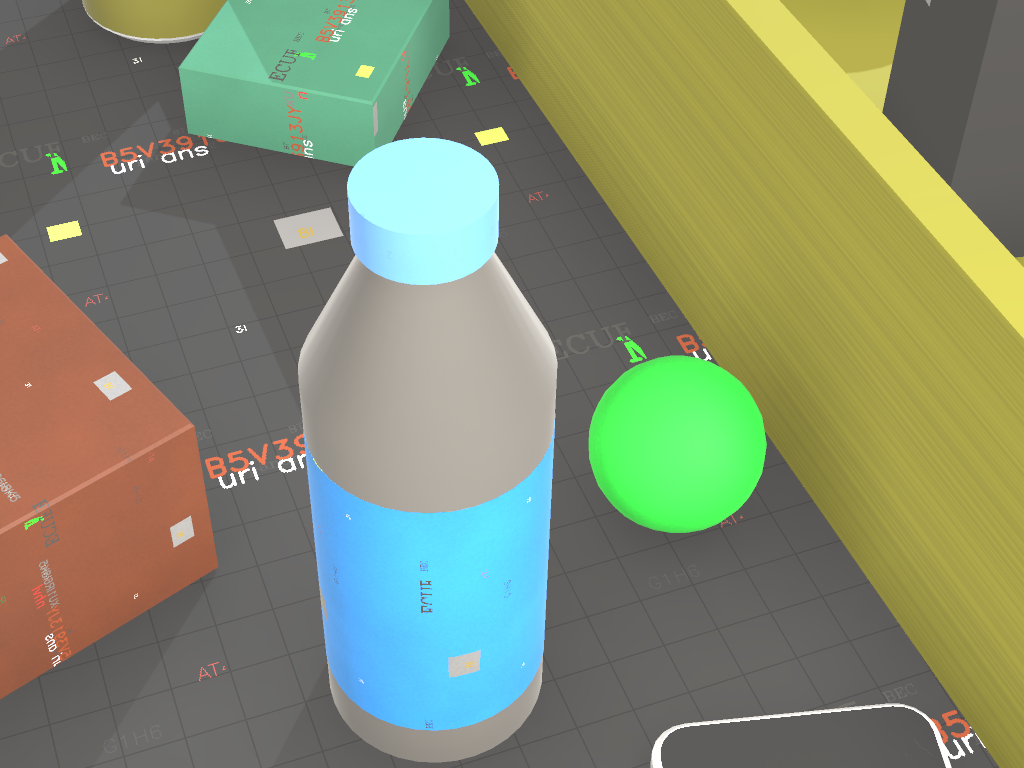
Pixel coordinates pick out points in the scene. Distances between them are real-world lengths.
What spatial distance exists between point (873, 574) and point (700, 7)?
0.17 m

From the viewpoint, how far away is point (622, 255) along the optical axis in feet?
1.90

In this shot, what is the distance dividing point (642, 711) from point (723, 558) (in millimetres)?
57

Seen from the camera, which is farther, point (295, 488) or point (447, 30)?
point (447, 30)

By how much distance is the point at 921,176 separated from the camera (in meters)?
0.42

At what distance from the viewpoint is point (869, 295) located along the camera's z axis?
0.44 m

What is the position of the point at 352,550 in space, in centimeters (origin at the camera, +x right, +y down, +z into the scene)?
(-3.6, 3.7, 39.1)

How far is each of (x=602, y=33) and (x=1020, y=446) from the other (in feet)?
0.74

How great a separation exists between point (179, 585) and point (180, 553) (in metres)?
0.01

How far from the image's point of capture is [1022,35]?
51.0 centimetres

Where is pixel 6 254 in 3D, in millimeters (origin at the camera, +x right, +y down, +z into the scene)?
(-141, -36, 487)

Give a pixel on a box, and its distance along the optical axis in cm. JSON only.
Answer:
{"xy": [312, 73], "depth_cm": 59.7}

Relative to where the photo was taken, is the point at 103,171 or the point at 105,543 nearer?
the point at 105,543

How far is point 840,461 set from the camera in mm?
484

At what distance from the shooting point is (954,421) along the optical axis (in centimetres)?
42.0

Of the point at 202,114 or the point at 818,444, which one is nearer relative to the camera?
the point at 818,444

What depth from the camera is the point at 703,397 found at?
0.47m

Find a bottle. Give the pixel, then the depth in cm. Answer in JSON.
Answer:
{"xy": [430, 462], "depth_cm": 36.2}

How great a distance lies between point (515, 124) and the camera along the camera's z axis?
62.8cm
